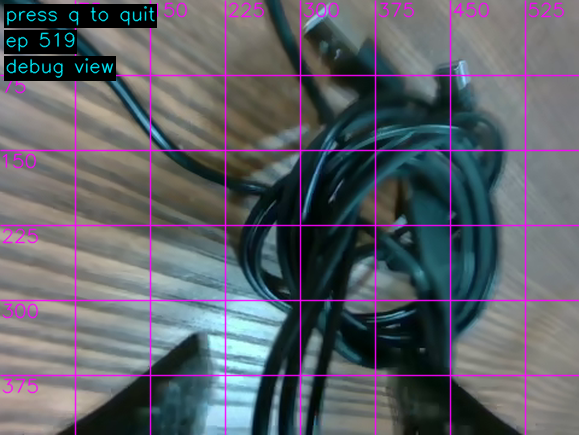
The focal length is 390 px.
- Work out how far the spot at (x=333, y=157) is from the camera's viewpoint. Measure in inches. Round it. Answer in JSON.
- {"estimate_in": 4}
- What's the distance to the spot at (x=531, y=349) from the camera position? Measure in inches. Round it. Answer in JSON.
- {"estimate_in": 10}
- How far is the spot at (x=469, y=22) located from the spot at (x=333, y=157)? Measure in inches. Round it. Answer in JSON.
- {"estimate_in": 3}
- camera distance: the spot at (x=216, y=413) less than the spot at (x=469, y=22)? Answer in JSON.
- {"estimate": false}
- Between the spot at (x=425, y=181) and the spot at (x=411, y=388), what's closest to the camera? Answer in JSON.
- {"estimate": "spot at (x=411, y=388)"}
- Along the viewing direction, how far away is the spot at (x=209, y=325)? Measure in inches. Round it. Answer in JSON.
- {"estimate_in": 5}
